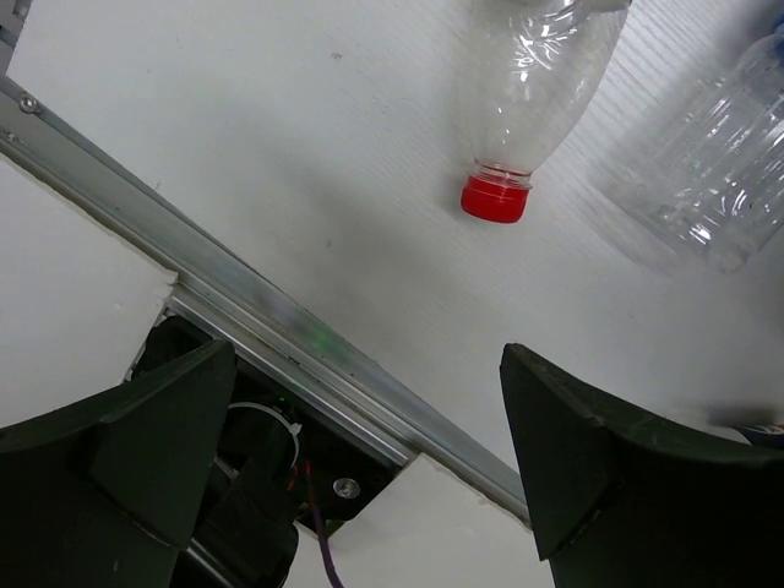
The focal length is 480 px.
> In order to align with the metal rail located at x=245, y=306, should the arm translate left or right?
Left.
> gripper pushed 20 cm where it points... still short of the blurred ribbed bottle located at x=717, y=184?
No.
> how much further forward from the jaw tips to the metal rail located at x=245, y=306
11.9 cm.
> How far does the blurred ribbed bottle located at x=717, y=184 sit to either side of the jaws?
Right 18.1 cm.
